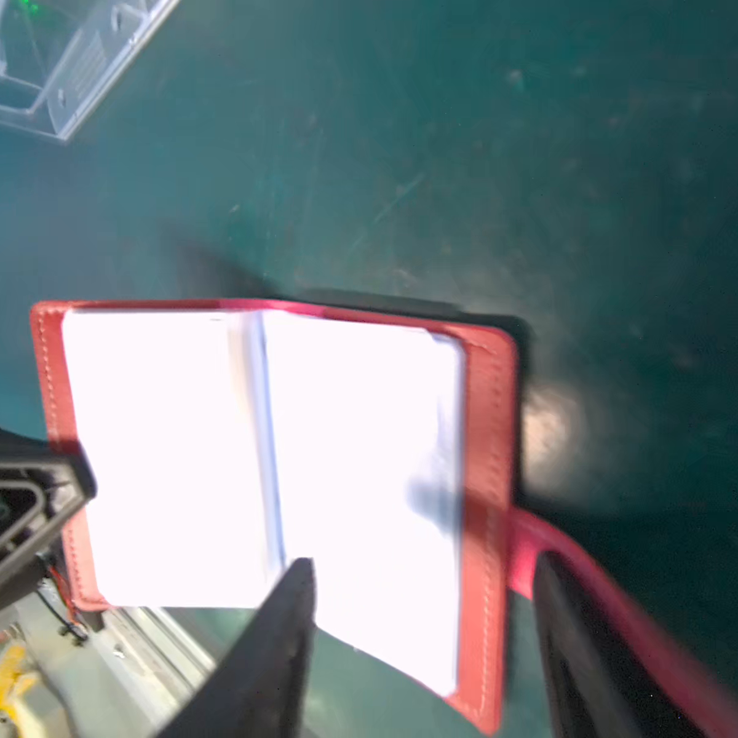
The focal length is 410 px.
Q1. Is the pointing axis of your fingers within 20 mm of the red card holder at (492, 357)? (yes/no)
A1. No

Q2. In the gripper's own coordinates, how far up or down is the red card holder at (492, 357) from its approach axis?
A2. Up 0.046 m

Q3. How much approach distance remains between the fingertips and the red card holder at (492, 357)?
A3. 0.020 m

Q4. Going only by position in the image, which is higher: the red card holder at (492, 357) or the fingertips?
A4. The red card holder at (492, 357)

